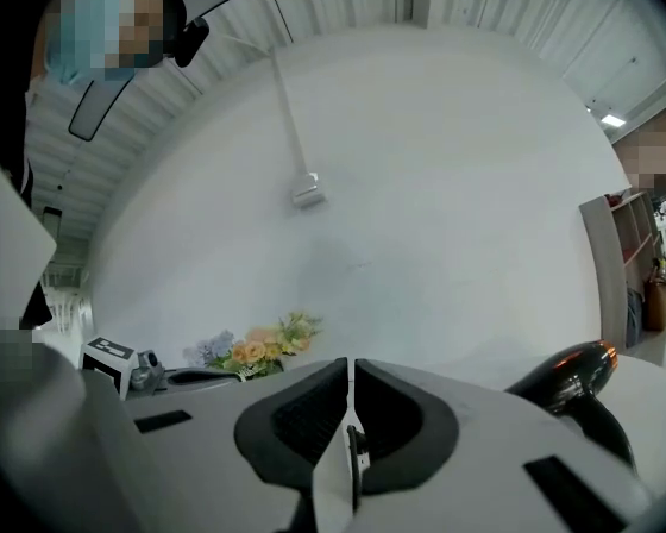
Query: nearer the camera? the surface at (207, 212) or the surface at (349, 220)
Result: the surface at (349, 220)
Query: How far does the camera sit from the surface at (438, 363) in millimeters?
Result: 425 millimetres
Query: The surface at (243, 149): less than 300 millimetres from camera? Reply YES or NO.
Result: NO
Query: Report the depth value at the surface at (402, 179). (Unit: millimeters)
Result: 489 millimetres
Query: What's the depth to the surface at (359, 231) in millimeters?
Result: 505 millimetres
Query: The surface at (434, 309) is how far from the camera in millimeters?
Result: 442 millimetres
